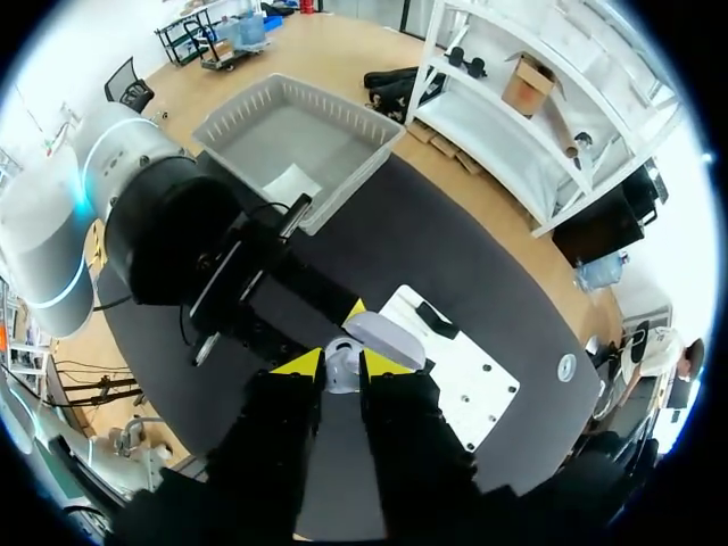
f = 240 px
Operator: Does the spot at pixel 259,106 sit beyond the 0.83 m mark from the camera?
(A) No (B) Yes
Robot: (A) No
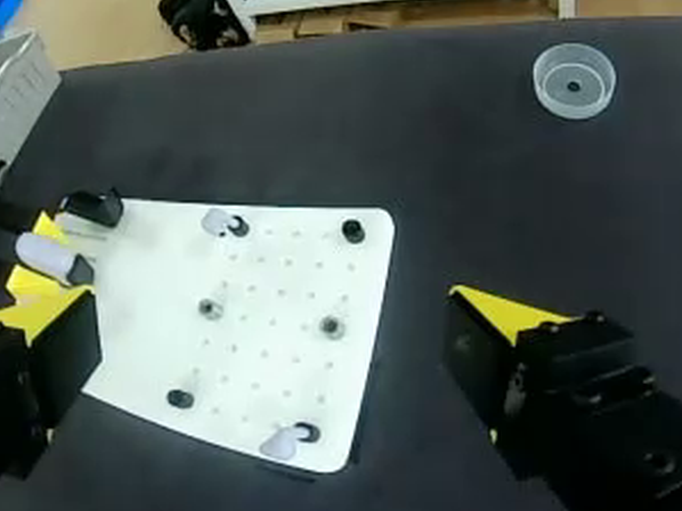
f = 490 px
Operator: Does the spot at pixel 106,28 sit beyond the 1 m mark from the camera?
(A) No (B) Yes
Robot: (B) Yes
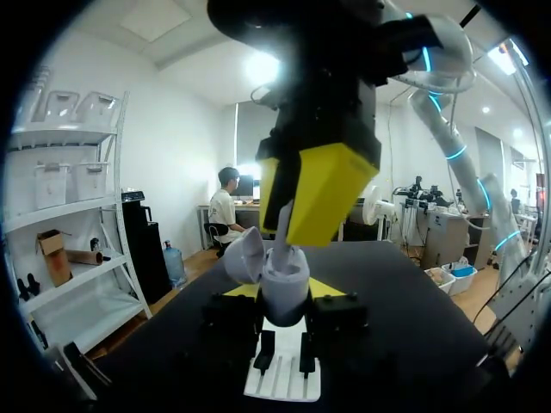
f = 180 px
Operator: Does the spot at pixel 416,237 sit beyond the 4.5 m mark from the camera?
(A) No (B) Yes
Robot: (A) No
